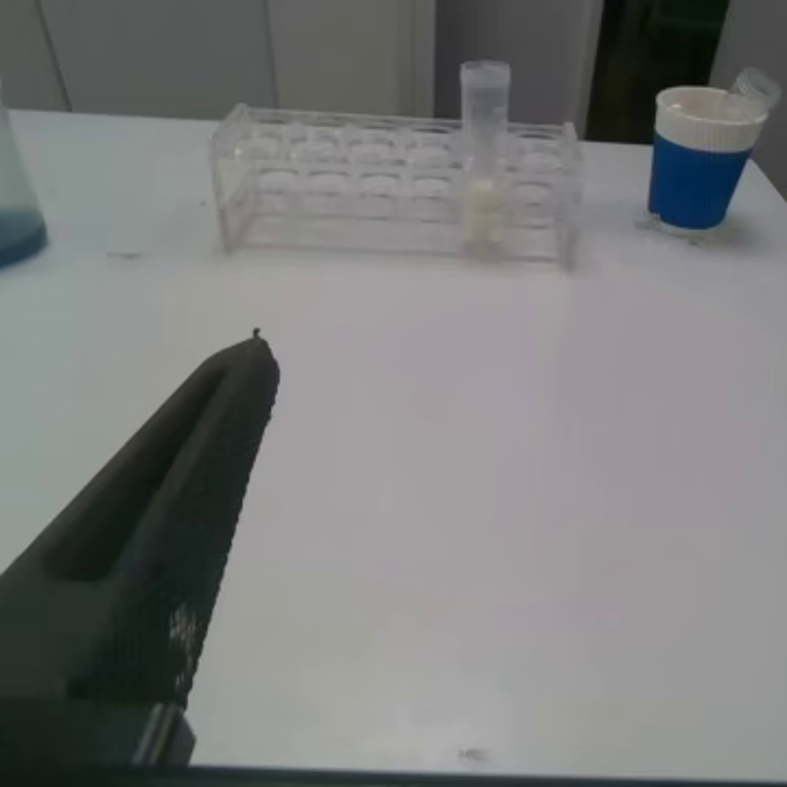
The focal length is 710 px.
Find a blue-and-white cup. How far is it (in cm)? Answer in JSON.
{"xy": [707, 119], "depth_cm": 52.1}
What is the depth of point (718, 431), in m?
0.369
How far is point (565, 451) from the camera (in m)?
0.353
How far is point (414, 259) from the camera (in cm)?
48.3
